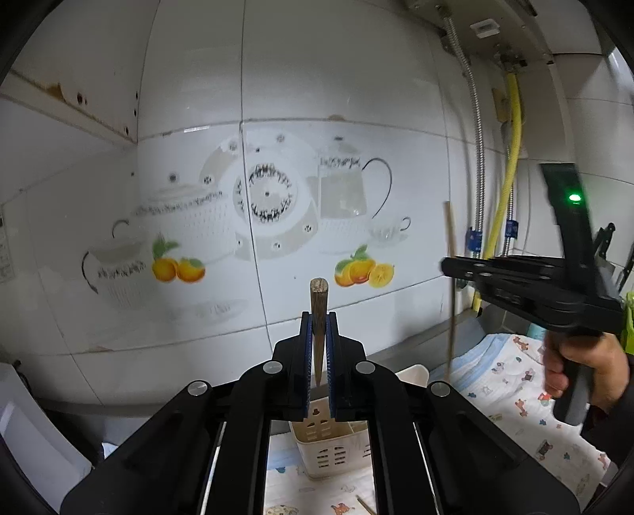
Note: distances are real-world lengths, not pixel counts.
pixel (177, 255) ↔ pixel (495, 302) distance: 30cm
farther from camera (pixel (443, 151) vs pixel (500, 357)): Pixel (500, 357)
d(pixel (396, 268), pixel (137, 398)): 47cm
